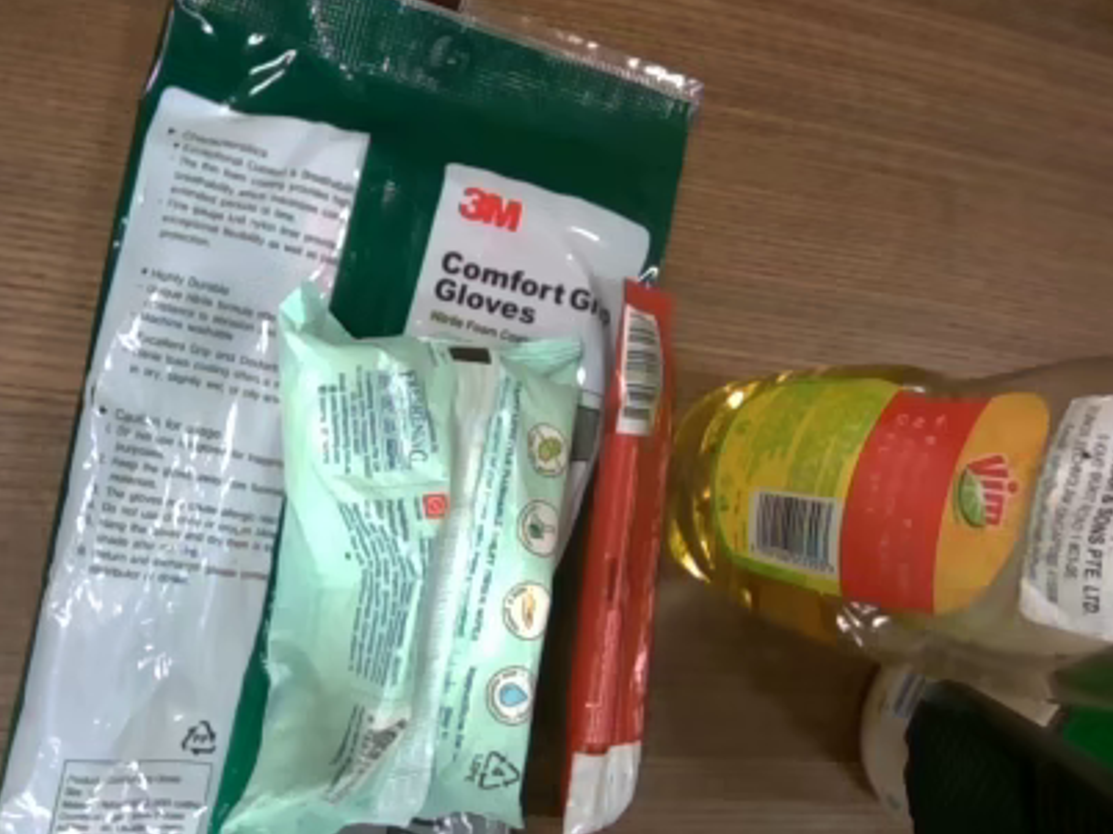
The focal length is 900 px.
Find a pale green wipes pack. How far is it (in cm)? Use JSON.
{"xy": [429, 421], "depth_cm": 19.5}
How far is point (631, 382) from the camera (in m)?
0.230
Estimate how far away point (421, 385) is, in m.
0.196
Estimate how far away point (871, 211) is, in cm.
27.0
